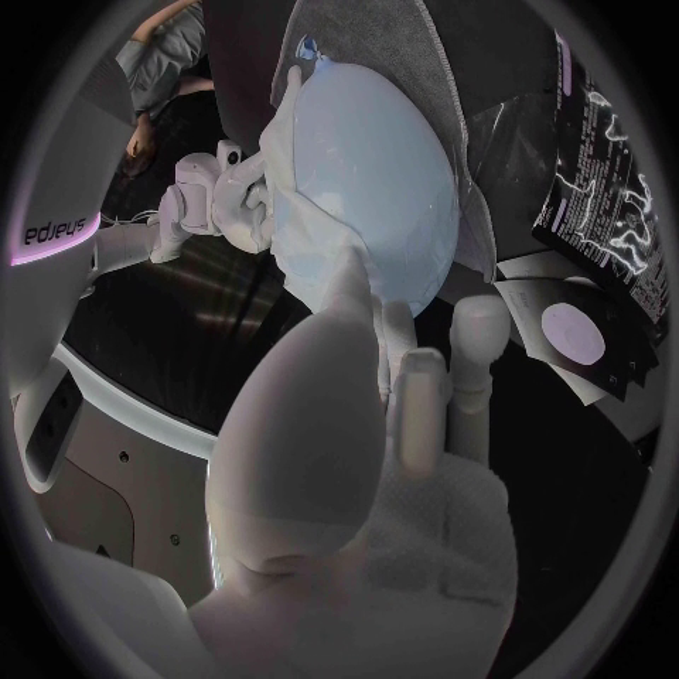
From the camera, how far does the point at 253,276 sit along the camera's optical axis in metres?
1.150

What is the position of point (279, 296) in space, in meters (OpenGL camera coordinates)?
(-0.449, 0.252, -1.300)

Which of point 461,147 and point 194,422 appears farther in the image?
point 194,422

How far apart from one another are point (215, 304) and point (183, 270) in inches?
11.14

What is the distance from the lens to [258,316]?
1286 millimetres

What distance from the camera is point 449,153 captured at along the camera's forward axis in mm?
121

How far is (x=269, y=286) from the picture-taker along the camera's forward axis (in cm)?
123.4

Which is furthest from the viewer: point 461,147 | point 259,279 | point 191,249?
point 259,279

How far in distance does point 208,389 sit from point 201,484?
64.0 centimetres

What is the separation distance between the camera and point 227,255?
3.295 feet

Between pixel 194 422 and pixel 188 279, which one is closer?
pixel 188 279

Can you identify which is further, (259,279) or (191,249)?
(259,279)

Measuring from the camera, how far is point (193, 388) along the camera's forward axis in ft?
4.017

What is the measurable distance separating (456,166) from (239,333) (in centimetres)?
142.3

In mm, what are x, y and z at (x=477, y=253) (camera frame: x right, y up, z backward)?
(156, 80, -178)

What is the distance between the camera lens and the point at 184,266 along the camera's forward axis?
2.918 ft

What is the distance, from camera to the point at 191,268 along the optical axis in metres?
0.919

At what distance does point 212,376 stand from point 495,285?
1.653 meters

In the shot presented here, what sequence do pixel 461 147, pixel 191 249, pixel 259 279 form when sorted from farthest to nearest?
pixel 259 279 > pixel 191 249 > pixel 461 147

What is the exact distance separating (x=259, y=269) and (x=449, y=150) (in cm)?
123.2

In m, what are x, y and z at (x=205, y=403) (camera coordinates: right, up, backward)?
(-1.159, -0.431, -1.339)

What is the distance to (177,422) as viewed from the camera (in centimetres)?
122.5

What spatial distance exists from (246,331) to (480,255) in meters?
1.403
